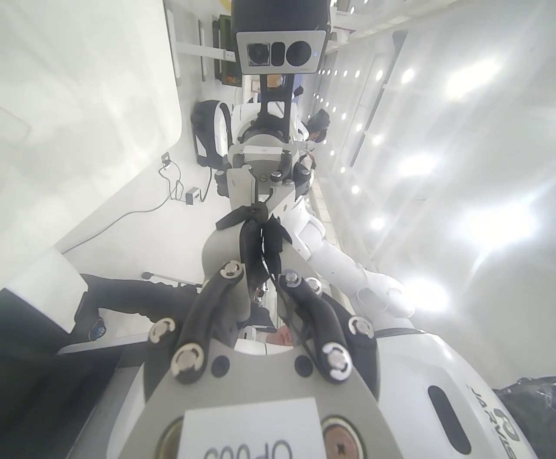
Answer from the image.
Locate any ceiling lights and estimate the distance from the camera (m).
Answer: (x=486, y=221), 3.17 m
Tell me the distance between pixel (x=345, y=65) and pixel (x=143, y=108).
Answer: Estimated: 7.15 m.
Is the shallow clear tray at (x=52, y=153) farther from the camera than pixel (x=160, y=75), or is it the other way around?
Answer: I can't spot any shallow clear tray.
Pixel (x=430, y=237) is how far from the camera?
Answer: That's 3.87 m.
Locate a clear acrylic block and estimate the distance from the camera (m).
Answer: The camera can't see the clear acrylic block from here.
